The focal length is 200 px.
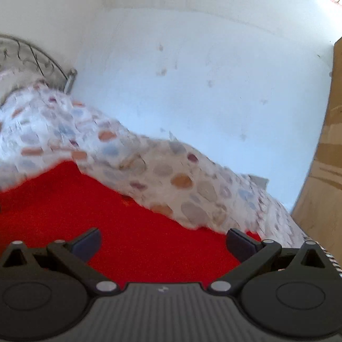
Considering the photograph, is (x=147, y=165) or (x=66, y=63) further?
(x=66, y=63)

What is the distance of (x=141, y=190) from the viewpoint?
0.422 m

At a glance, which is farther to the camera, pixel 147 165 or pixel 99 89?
pixel 99 89

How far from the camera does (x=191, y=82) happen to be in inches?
54.44

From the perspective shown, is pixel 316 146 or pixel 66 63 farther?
pixel 66 63

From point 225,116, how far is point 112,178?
1139mm

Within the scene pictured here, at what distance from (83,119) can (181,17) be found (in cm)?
138.7

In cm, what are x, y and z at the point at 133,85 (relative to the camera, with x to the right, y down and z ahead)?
(-30.2, -71.4, 149.1)

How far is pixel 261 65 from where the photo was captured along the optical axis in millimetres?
1235

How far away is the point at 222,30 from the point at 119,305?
5.810 ft

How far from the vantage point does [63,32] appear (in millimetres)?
1226

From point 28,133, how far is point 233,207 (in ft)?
2.045

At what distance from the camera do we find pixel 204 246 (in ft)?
0.902

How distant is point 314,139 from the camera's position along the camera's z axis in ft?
3.914

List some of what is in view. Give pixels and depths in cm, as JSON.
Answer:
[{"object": "wall", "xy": [201, 79], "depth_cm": 136.2}]

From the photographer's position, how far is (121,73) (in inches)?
59.19

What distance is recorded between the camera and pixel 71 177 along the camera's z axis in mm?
300

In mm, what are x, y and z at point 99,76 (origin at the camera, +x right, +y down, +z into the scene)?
(-648, -876, 1556)
